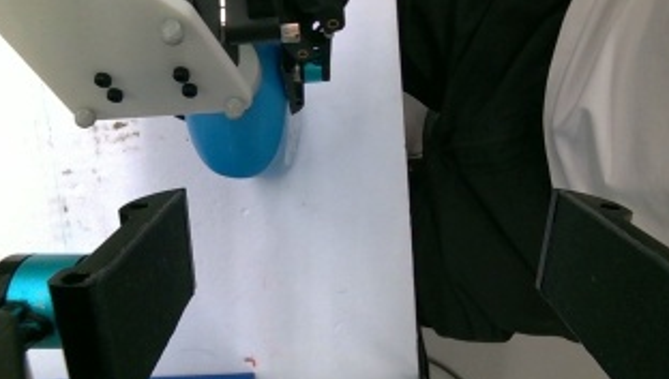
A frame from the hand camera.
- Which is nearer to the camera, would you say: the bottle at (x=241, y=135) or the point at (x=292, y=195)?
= bottle at (x=241, y=135)
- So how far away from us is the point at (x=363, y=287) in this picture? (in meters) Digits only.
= 0.402
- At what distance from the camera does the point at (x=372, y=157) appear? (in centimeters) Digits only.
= 39.7
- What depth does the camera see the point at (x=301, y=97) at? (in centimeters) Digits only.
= 24.6
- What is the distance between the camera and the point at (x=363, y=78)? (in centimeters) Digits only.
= 39.4
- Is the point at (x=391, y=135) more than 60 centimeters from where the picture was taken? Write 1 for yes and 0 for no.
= 0
